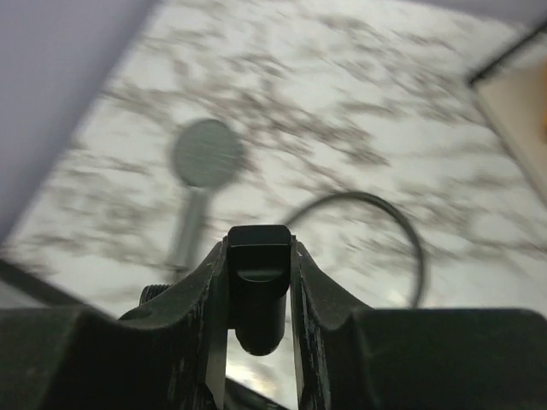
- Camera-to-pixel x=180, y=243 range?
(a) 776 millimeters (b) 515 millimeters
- (b)
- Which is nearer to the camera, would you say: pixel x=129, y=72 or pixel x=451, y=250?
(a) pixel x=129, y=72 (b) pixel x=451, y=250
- (b)
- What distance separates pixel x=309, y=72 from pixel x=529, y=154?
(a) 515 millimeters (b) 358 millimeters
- (b)
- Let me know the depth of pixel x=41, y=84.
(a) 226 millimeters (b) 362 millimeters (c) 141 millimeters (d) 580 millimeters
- (d)
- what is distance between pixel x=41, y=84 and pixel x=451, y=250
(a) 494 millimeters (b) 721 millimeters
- (b)
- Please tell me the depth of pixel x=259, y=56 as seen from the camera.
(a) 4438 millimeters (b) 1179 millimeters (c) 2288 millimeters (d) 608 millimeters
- (d)
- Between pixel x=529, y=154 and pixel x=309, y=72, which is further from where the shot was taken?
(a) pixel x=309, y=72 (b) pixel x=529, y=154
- (a)
